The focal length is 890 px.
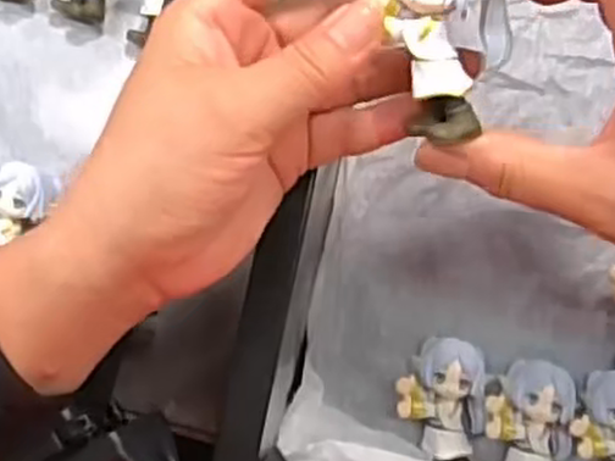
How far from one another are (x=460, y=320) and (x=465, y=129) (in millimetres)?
155

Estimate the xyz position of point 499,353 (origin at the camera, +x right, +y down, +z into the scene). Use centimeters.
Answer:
(8.8, 5.6, 40.2)

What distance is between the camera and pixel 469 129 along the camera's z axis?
26.7 cm

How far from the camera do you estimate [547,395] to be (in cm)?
37.4

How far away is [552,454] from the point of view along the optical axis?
38.8 centimetres

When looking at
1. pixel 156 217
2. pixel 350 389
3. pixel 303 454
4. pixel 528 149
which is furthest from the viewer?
pixel 350 389

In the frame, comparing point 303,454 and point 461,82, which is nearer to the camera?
point 461,82

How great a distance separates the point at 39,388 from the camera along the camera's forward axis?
0.895 ft

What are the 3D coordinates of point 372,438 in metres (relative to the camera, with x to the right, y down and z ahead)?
(0.028, 0.089, 0.381)

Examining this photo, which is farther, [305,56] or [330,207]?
[330,207]

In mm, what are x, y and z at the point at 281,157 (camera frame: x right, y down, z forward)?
(-8, -24, 289)

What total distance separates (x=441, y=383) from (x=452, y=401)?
0.033ft

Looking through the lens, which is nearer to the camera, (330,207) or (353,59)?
(353,59)

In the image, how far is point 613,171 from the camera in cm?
25.7

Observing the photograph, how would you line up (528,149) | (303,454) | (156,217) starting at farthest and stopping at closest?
(303,454) → (528,149) → (156,217)

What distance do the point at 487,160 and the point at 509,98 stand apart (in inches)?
5.99

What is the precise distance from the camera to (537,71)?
16.12 inches

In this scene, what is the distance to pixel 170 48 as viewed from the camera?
25.8 centimetres

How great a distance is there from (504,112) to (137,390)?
215mm

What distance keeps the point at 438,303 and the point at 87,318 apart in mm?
191

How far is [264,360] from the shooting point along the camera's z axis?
0.325 meters

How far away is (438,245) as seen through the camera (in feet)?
1.327

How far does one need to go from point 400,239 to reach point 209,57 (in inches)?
6.80
